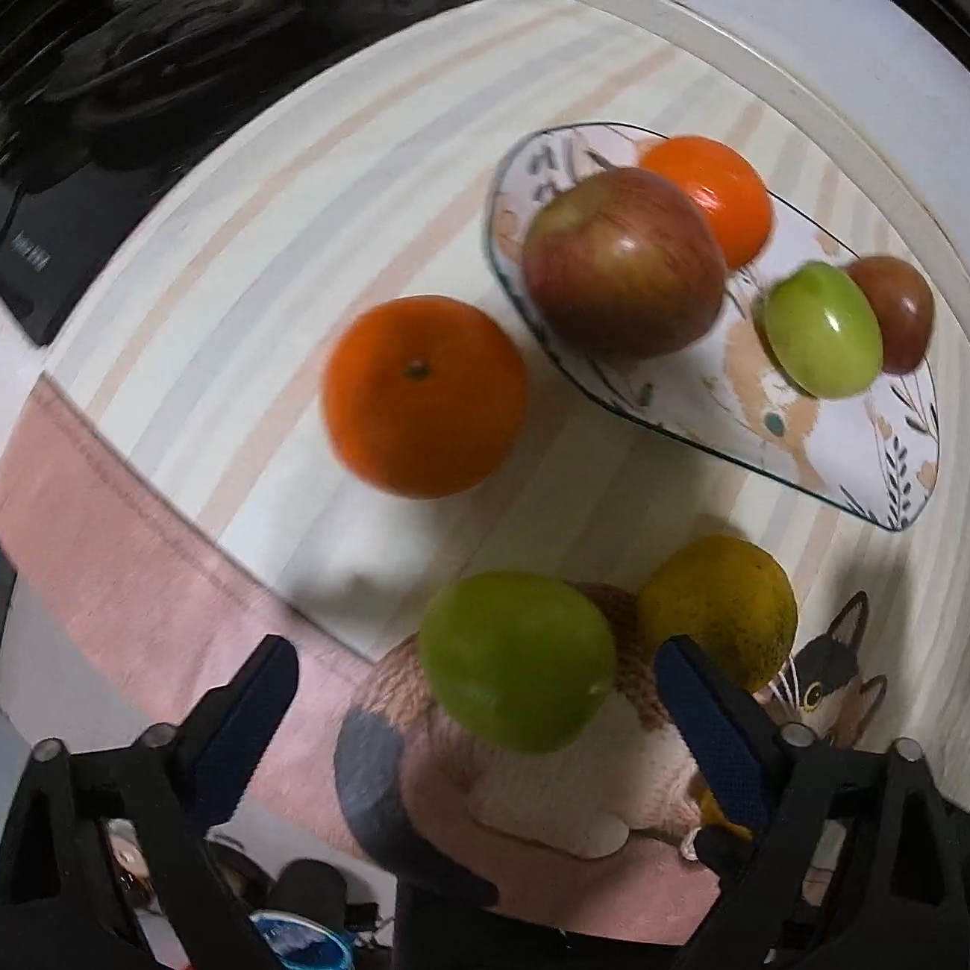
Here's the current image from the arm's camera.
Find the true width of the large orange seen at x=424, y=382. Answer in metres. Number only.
0.058

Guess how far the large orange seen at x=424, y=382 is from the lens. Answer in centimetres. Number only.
11.4

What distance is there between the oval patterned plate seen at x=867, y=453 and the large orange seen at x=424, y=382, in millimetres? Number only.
228

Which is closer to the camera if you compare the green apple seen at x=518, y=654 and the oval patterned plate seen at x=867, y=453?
green apple

